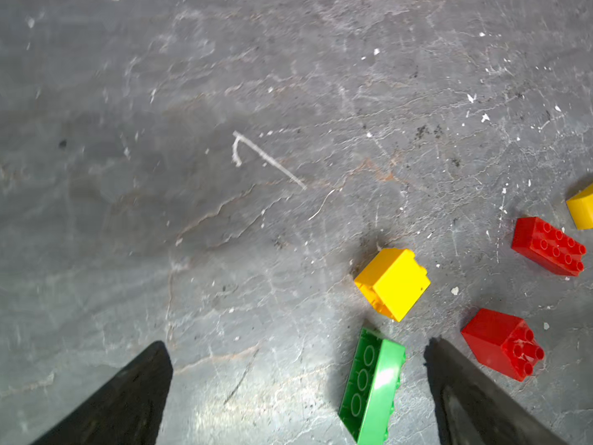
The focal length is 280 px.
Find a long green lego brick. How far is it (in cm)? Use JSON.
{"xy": [373, 382], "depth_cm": 18.7}
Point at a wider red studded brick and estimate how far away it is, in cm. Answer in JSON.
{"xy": [542, 243], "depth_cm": 25.9}
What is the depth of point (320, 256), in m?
0.220
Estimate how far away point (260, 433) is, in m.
0.193
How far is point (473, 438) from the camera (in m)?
0.077
